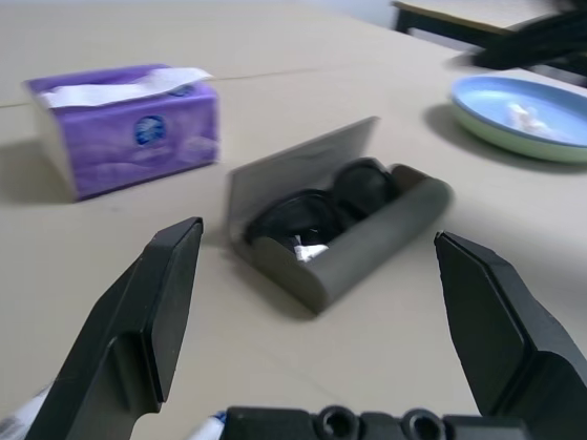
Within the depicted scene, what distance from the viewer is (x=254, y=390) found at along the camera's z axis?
0.19m

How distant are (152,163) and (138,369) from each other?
252mm

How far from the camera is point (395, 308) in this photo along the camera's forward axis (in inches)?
9.48

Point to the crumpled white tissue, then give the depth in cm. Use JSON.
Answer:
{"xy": [526, 121], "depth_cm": 46.7}

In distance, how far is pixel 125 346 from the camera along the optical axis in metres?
0.08

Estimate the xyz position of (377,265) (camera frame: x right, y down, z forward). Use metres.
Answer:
(0.053, 0.028, 0.262)

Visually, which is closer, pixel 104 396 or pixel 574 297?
pixel 104 396

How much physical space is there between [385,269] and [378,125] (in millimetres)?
228

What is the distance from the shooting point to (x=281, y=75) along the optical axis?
0.55 metres

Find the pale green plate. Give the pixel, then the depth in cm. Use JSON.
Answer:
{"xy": [557, 150], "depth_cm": 40.2}

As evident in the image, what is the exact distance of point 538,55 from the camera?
0.23 m

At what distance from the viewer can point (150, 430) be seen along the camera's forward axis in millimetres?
171

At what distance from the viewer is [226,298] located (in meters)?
0.23

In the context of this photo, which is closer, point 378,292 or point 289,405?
point 289,405

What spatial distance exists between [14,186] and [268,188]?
194 millimetres

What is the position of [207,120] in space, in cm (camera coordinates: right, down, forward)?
(-6.9, -7.9, 32.6)

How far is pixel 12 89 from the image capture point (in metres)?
0.44

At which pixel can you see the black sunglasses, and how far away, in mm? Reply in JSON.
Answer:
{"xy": [300, 216], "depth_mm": 265}

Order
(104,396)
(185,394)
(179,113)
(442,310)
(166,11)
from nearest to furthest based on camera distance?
(104,396), (185,394), (442,310), (179,113), (166,11)

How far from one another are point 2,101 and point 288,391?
16.70 inches
